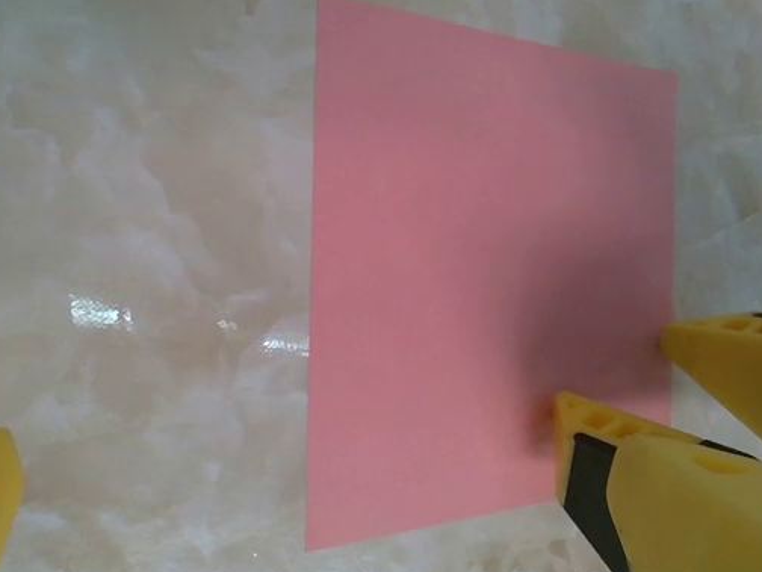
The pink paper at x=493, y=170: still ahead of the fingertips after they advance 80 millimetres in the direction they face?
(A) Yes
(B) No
A

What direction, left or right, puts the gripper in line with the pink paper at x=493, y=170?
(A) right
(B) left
A

